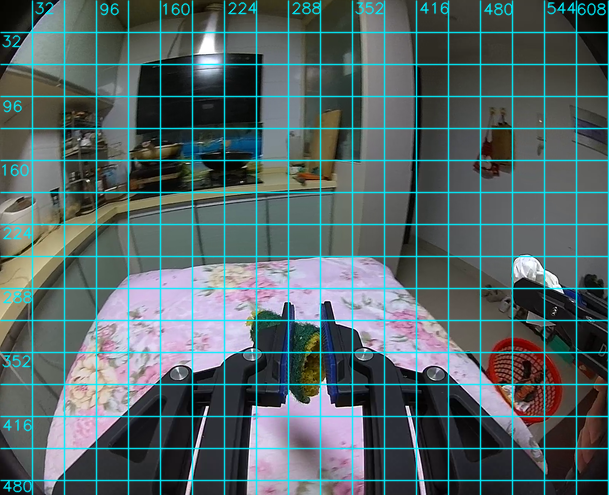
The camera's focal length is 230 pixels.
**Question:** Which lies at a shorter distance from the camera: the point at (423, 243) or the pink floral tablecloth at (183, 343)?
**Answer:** the pink floral tablecloth at (183, 343)

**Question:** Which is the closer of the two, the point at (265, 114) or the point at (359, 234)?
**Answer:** the point at (359, 234)

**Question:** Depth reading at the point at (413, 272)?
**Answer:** 1.88 metres

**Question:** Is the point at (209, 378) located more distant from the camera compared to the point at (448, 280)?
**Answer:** no

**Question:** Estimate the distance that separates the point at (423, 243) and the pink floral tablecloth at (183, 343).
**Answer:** 2.56 metres

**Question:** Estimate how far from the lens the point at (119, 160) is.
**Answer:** 1.12 metres

